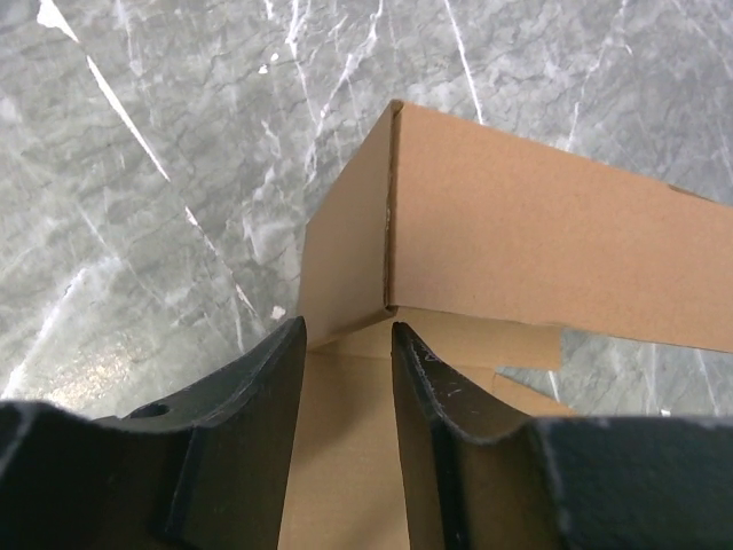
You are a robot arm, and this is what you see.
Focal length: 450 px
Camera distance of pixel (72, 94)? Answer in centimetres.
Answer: 18.8
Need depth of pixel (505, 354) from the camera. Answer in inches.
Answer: 9.3
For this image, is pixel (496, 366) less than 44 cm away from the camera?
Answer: Yes.
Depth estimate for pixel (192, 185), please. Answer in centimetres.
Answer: 19.9
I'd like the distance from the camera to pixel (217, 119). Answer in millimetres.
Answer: 209
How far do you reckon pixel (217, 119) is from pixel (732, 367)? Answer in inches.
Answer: 14.2
